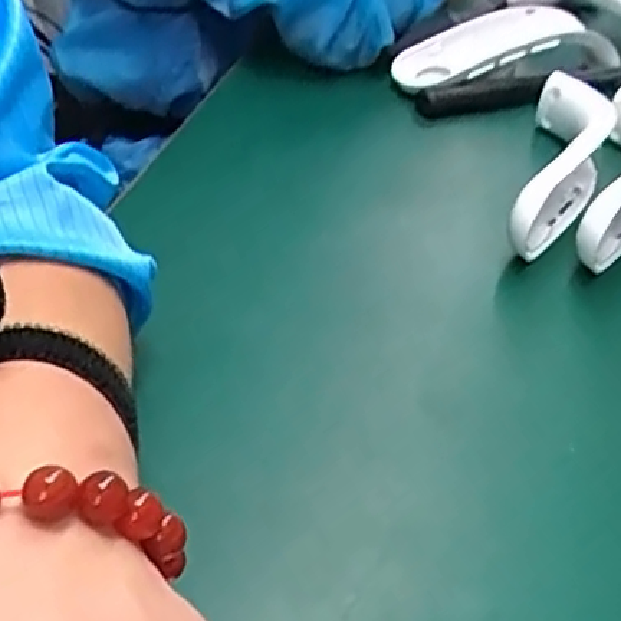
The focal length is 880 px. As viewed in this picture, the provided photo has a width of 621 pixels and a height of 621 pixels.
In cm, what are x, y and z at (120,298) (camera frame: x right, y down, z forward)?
(-7.4, -0.5, 34.6)

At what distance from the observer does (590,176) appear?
0.551m

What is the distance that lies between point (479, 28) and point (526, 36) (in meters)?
0.036

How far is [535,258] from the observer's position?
19.64 inches

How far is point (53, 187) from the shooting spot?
0.337 m

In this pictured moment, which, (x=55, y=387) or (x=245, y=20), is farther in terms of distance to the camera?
(x=245, y=20)

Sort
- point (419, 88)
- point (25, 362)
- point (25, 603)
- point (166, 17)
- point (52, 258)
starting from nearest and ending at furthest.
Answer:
1. point (25, 603)
2. point (25, 362)
3. point (52, 258)
4. point (419, 88)
5. point (166, 17)

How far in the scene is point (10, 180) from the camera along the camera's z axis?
32.8 cm

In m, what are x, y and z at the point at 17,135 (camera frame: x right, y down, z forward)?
(-0.111, -0.066, 0.339)

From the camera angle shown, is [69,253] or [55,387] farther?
[69,253]

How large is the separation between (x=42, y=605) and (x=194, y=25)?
61.5 centimetres

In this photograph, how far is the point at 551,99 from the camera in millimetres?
607

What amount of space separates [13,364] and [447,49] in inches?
19.17

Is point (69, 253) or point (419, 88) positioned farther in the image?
point (419, 88)

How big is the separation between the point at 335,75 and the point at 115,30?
0.226m

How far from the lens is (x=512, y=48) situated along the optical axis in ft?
2.152

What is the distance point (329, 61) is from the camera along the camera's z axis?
663mm

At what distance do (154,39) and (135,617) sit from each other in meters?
0.636

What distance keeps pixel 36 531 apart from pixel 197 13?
0.592m

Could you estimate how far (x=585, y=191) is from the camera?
539 mm

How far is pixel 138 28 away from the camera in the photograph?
2.504 feet

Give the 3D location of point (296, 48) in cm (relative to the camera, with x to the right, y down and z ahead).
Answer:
(-1.0, -19.9, 67.0)

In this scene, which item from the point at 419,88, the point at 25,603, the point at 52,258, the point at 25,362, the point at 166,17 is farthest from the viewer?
the point at 166,17
